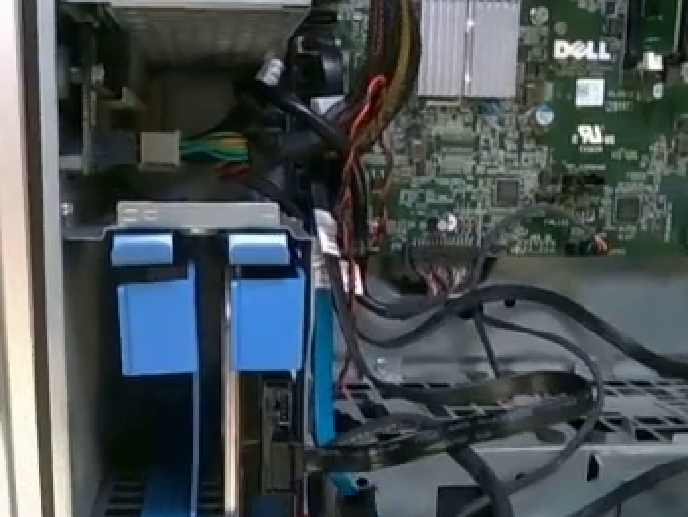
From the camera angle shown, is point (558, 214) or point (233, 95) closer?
point (233, 95)

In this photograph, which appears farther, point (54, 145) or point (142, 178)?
point (142, 178)

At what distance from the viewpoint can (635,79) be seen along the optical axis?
0.375 m

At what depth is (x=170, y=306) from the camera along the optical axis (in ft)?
0.700

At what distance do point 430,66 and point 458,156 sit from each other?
1.68 inches

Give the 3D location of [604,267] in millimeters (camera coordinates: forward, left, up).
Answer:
(400, -126, -5)

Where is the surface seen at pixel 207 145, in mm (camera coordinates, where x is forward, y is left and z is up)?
(280, 49, 41)

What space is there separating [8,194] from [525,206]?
0.239 metres

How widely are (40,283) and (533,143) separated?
246mm

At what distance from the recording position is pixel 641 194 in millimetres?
385

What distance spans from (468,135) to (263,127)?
96 millimetres

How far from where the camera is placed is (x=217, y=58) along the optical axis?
0.299 metres

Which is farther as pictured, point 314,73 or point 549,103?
point 549,103

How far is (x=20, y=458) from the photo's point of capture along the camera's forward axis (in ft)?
1.185

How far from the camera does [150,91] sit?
324mm

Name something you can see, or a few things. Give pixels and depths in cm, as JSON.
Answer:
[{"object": "disk", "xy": [263, 472], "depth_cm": 22.7}]

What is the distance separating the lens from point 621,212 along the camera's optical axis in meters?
0.384

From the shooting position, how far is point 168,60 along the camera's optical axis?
305 millimetres
